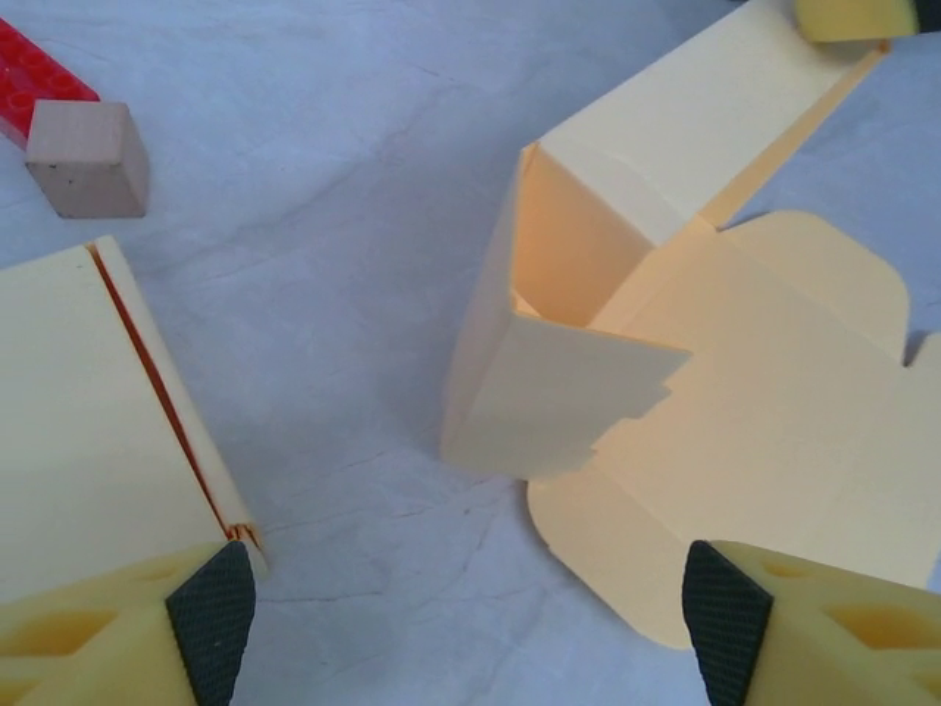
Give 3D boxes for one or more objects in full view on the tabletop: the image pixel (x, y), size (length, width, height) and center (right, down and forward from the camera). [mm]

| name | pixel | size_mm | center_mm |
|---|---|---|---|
| wooden cube | [88, 159] | [32, 30, 31] | [-139, -70, 212] |

